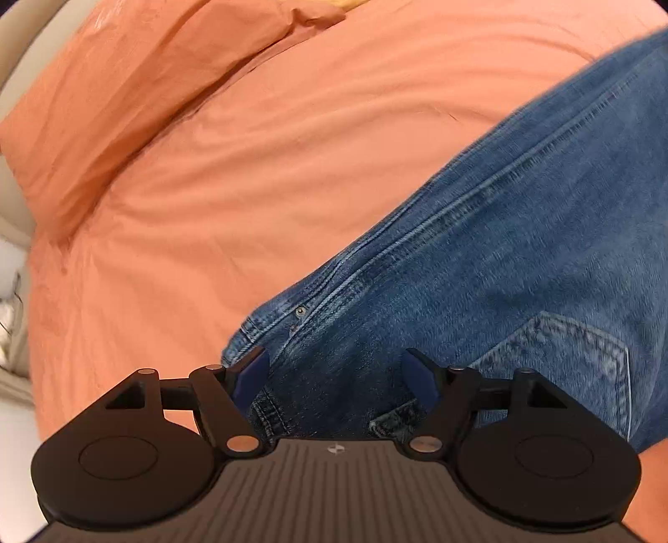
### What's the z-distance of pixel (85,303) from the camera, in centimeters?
Estimated at 34.7 centimeters.

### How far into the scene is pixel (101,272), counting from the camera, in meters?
0.348 meters from the camera.

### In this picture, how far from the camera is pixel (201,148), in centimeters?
33.4 centimeters from the camera.

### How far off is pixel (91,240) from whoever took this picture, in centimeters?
The camera is 39.7 centimeters from pixel (91,240).

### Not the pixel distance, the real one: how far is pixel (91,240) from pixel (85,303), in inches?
Approximately 4.7 inches.

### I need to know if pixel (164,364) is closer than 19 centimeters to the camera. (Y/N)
N

